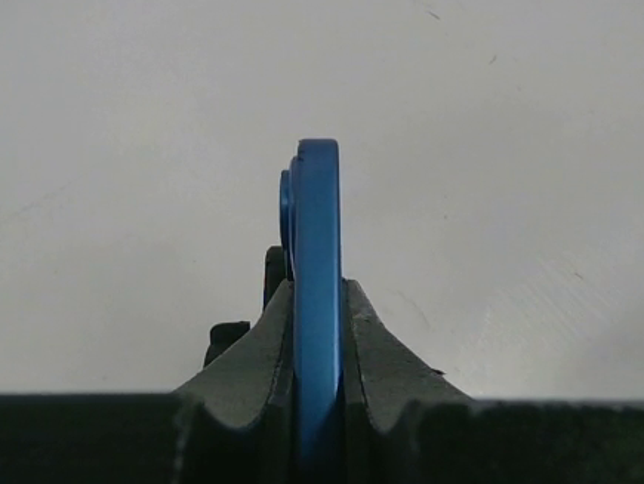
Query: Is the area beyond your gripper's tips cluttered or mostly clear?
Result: Mostly clear, with a few small specks
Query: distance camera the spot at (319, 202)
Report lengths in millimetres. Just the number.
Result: 104
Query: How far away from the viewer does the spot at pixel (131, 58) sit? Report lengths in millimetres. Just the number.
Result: 470
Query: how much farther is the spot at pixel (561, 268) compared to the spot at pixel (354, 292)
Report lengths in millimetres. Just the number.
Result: 270
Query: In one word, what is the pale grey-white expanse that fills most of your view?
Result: Surface
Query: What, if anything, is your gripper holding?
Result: Your gripper is holding a slim blue object with a rounded end, seen edge-on.
